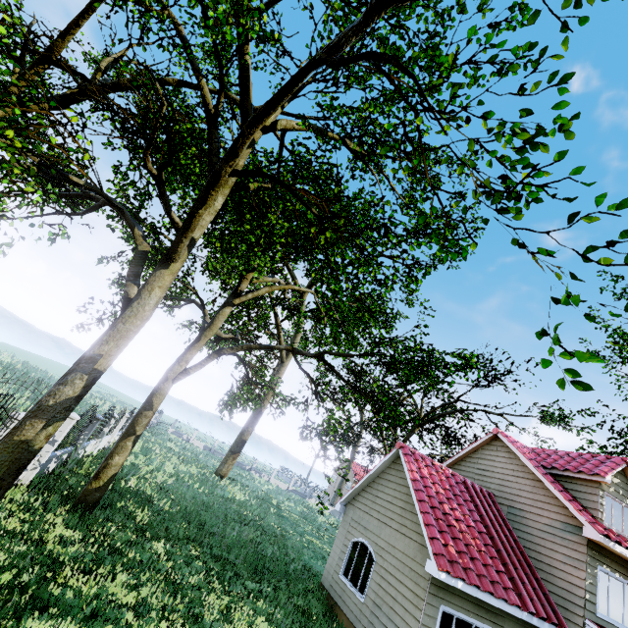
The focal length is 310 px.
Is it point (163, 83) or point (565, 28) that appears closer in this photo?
point (565, 28)

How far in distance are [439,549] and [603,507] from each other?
6.89 m

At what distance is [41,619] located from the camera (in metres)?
5.31

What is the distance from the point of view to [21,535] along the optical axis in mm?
7129

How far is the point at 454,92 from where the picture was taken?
4.06 metres

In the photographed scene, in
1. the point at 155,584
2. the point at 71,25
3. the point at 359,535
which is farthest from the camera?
the point at 359,535

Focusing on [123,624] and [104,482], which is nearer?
[123,624]

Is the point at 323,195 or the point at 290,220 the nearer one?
the point at 290,220

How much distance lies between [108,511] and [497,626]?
41.8 ft

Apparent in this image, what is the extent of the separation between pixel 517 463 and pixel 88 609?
51.4 ft

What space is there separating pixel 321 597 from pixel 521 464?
10.1 m

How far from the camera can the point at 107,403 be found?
35344 mm

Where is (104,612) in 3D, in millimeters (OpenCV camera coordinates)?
(-4045, 5769, 6062)

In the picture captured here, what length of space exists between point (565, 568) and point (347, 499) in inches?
320

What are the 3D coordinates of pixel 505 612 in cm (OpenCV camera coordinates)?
(599, 934, 981)

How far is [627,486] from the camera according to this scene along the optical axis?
12.0 m

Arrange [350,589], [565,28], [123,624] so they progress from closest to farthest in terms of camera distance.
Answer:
[565,28] → [123,624] → [350,589]

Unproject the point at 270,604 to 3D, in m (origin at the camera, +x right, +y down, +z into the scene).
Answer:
(-1.35, 9.00, 9.71)

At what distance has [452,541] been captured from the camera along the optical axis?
10227 millimetres

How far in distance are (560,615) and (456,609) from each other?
3.88m

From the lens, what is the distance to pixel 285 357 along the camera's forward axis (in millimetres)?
30406

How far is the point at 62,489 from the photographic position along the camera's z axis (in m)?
10.4

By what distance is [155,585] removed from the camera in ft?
25.5
